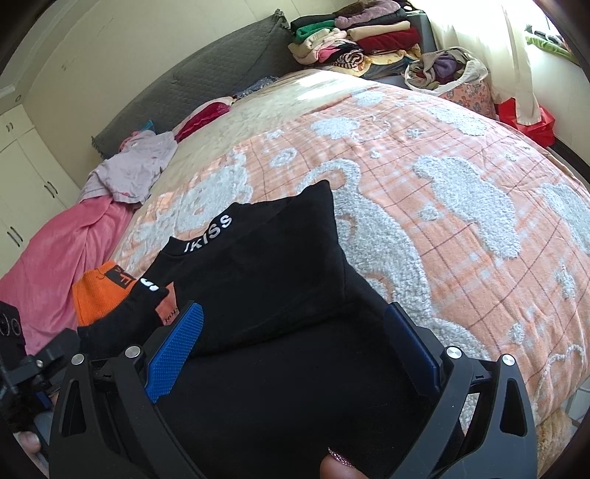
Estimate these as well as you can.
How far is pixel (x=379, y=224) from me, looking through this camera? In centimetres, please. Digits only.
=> 22.2
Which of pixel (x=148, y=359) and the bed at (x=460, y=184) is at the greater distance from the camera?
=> bed at (x=460, y=184)
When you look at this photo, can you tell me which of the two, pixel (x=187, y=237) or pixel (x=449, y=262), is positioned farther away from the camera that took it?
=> pixel (x=187, y=237)
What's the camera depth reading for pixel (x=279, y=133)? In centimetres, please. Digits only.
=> 53.4
